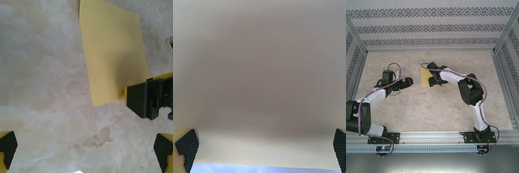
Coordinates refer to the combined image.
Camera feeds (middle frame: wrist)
In the end effector frame, what up/down move lines me up with the sheet at (264, 57)? In mm, please. Digits only. Count down as positive.
-42
Quick check: fingertips to the sheet at (264, 57), along the approach axis, how far? In mm, please. Digits only.
16
